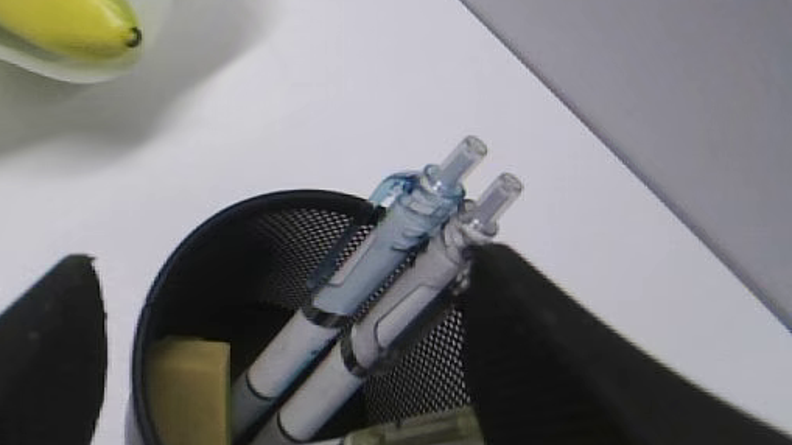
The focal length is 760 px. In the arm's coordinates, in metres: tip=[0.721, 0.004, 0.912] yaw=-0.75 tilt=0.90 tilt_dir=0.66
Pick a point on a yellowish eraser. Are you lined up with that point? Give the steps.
Yellowish eraser: at (189, 399)
Spot straight below the gripper: (220, 385)
Gap right in the picture ≈ -0.008 m
Gap up in the picture ≈ -0.003 m
Picture right, in the arm's axes = (cos(yaw), sin(yaw)) = (cos(-0.75), sin(-0.75)) = (0.732, -0.682)
Picture up, in the arm's axes = (-sin(yaw), cos(yaw)) = (0.682, 0.732)
Move = gap right · picture right + gap up · picture up = -0.008 · (0.732, -0.682) + (-0.003) · (0.682, 0.732) = (-0.008, 0.003) m
Goal = tip + move = (0.721, 0.004) + (-0.008, 0.003) = (0.713, 0.007) m
Distance to move = √((-0.008)² + 0.003²) = 0.009 m
Lined up (within 0.02 m)? 0.009 < 0.02, so yes
